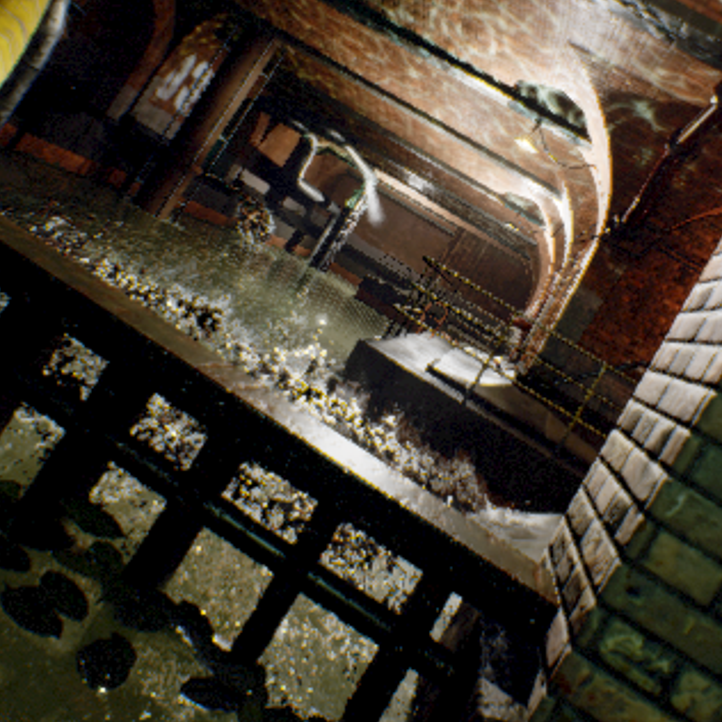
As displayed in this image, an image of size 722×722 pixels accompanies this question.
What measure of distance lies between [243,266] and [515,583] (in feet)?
108

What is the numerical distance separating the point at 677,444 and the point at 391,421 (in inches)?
308

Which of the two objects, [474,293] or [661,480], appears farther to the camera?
[474,293]

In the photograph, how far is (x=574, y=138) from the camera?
11.1 metres

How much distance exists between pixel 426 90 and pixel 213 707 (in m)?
15.2

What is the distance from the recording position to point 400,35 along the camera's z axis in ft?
37.2

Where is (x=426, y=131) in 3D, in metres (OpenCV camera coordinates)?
(1.85, -6.55, 19.83)

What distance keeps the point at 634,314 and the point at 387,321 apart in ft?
78.2

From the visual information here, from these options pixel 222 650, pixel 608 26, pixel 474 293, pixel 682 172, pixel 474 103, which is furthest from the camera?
pixel 474 293

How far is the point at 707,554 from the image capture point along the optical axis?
1423mm

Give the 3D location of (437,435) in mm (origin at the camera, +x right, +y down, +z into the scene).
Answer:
(971, 830, 9183)

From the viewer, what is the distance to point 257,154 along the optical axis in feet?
107

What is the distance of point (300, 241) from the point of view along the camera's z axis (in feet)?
127

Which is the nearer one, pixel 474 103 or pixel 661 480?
pixel 661 480

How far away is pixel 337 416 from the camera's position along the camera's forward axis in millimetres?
9463

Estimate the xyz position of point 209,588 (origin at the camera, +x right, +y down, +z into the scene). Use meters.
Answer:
(-0.42, 0.62, 2.33)

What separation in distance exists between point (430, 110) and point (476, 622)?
15572mm

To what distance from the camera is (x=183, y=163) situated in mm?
19498

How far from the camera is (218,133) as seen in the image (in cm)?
1975

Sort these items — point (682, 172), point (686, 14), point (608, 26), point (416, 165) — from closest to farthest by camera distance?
point (686, 14)
point (608, 26)
point (682, 172)
point (416, 165)

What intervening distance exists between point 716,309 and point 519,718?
97 centimetres

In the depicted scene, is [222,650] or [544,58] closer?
[222,650]

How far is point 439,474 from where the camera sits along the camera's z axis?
9.26m
